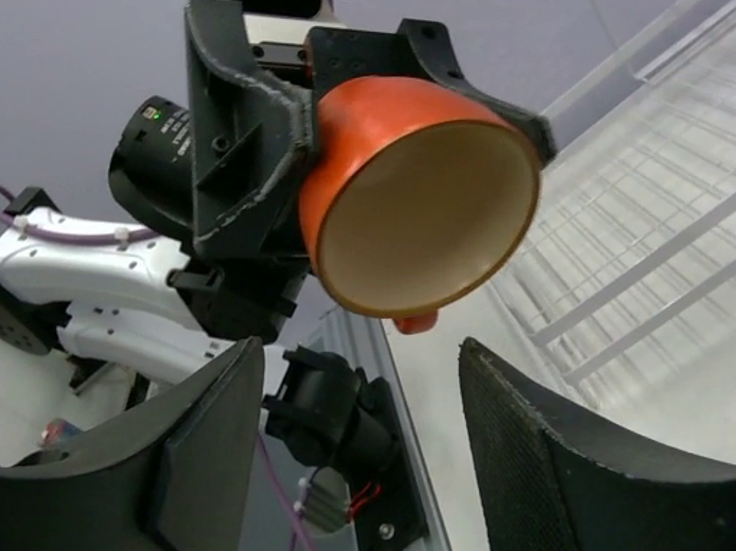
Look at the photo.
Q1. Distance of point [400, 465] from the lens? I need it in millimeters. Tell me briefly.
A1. 538 mm from the camera.

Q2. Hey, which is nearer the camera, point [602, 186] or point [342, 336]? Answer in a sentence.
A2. Point [602, 186] is the nearer one.

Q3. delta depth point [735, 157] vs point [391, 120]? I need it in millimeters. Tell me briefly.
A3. 394 mm.

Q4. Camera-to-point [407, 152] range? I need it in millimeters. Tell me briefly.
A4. Roughly 132 mm.

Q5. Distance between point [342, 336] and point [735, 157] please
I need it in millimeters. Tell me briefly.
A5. roughly 484 mm

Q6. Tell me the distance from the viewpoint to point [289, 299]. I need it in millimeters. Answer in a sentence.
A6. It's roughly 351 mm from the lens.

